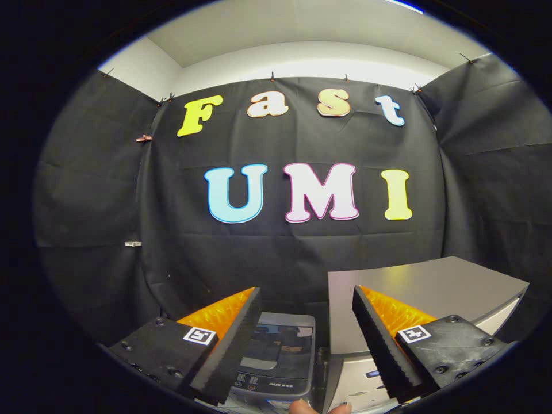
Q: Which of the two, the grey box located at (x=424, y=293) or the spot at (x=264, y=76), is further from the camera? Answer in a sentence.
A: I think the spot at (x=264, y=76).
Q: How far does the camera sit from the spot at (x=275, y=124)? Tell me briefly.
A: Approximately 94.1 centimeters.
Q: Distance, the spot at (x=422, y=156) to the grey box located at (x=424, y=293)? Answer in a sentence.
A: I get 92.7 centimeters.
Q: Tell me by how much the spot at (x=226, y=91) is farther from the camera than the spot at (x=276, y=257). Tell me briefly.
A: Roughly 15.9 centimeters.
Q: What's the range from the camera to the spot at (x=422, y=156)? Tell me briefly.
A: 77.0 centimeters.
